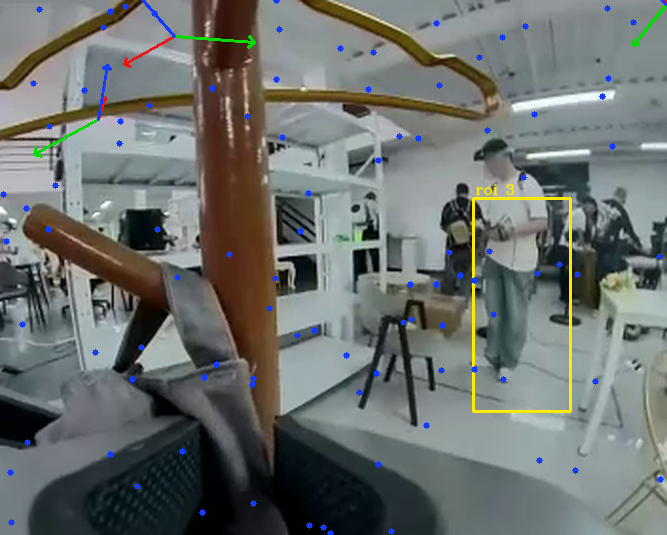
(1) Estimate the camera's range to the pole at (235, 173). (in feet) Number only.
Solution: 0.4
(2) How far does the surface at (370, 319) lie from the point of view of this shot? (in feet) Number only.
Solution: 5.5
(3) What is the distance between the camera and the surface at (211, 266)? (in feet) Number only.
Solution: 0.4
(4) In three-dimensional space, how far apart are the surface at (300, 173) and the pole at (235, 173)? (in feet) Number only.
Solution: 4.9
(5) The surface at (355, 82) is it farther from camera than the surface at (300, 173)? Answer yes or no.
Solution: yes
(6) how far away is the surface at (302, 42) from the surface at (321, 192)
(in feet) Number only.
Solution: 4.6
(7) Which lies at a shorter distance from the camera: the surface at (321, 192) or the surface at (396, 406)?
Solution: surface at (396, 406)
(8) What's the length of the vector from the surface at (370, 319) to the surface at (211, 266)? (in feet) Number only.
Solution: 5.3
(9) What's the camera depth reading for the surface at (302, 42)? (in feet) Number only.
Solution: 7.3
